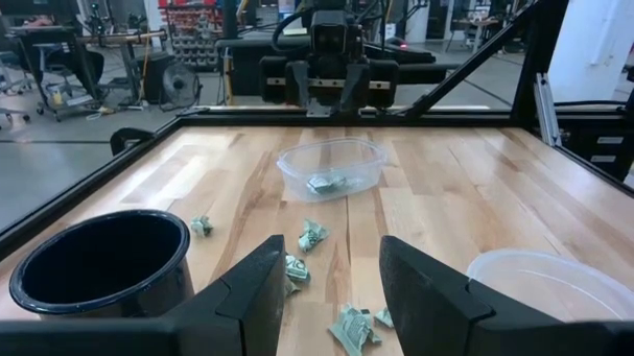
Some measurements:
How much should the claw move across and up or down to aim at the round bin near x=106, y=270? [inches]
6.7 to the left / 3.8 down
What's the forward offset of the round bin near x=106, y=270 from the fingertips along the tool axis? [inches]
5.3
